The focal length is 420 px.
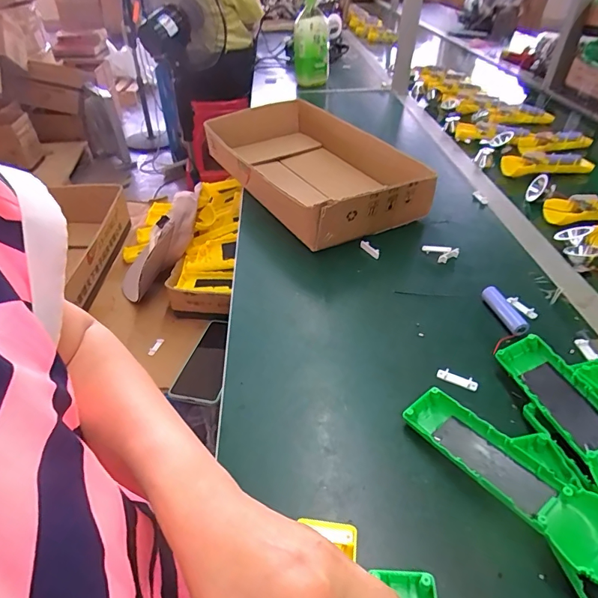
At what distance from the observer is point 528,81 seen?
1.425 m

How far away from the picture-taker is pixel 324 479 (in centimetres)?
33.7

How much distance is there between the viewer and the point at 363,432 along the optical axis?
1.221 ft

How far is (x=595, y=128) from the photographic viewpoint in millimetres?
1014

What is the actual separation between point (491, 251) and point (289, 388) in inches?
14.18

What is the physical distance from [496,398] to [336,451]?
161 millimetres

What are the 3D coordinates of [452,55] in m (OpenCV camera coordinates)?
(0.777, -1.231, 2.122)

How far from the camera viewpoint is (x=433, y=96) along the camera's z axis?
111.0 centimetres

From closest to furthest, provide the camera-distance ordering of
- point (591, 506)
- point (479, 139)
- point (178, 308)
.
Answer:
point (591, 506) → point (178, 308) → point (479, 139)

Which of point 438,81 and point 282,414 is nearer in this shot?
point 282,414

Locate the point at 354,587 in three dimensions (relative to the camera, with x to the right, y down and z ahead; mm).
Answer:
(27, 143, 209)

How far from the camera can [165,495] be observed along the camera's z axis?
0.227 meters

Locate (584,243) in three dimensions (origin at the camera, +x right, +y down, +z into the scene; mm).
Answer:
(385, -75, 567)

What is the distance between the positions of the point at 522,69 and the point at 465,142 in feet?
2.634

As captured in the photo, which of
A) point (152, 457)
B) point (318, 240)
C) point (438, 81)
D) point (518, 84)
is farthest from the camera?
point (518, 84)

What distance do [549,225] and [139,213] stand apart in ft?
2.797

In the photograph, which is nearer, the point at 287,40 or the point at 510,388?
the point at 510,388

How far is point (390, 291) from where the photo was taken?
0.518 meters

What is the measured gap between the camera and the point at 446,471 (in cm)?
33.9

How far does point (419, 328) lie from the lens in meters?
0.464

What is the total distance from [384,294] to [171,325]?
0.417m

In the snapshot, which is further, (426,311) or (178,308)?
(178,308)

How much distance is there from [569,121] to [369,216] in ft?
2.851
